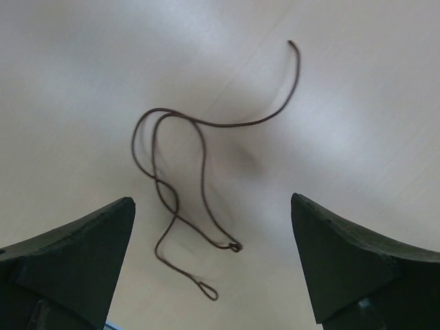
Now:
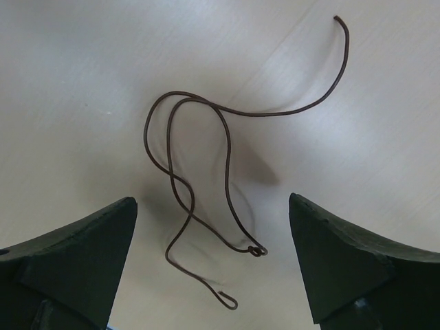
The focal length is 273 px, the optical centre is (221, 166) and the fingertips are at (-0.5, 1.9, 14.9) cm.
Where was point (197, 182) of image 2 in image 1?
[181, 185]
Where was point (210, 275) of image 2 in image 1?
[197, 271]
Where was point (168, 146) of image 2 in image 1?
[153, 154]
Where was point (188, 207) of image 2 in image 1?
[172, 208]
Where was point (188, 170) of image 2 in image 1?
[172, 175]
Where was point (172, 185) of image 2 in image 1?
[157, 190]
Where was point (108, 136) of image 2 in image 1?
[102, 147]
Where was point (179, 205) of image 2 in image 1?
[165, 207]
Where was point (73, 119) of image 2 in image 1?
[73, 134]
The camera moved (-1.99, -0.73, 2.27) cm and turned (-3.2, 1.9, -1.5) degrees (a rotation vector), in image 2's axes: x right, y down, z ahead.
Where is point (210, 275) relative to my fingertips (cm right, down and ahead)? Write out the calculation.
Match in image 1: (197, 271)
Lens distortion: small
Without the rotation = (197, 271) rotated by (3.2, -1.9, 1.5) degrees = (186, 253)
Disparity in x = 186 - 210 = -24 px
Pixels from centre = 186 - 221 = -35 px
Depth = (focal length * move right - pixels from centre * move ahead) / disparity = (273 * (-1.99) - (-35) * 2.27) / (-24) = (-543.27 - (-79.45)) / (-24) = -463.82 / (-24) = 19.3 cm
Right of the camera = (x - centre x) * depth / focal length = (210 - 221) * 19.3 / 273 = -0.8 cm
Down from the camera = (y - centre y) * depth / focal length = (275 - 166) * 19.3 / 273 = 7.7 cm
From the fingertips = (right, down, depth) - fingertips = (-0.8, 7.7, 19.3) - (-0.5, 1.9, 14.9) = (-0.3, 5.8, 4.4) cm
Would the fingertips close on that exact spot? no
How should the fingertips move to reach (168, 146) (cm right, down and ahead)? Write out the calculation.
Match in image 1: (153, 154)
Lens distortion: small
Without the rotation = (153, 154) rotated by (3.2, -1.9, 1.5) degrees = (144, 137)
Disparity in x = 144 - 168 = -24 px
Pixels from centre = 144 - 221 = -77 px
Depth = (focal length * move right - pixels from centre * move ahead) / disparity = (273 * (-1.99) - (-77) * 2.27) / (-24) = (-543.27 - (-174.79)) / (-24) = -368.48 / (-24) = 15.4 cm
Right of the camera = (x - centre x) * depth / focal length = (168 - 221) * 15.4 / 273 = -3.0 cm
Down from the camera = (y - centre y) * depth / focal length = (146 - 166) * 15.4 / 273 = -1.1 cm
From the fingertips = (right, down, depth) - fingertips = (-3.0, -1.1, 15.4) - (-0.5, 1.9, 14.9) = (-2.5, -3.0, 0.5) cm
Would the fingertips close on that exact spot? no
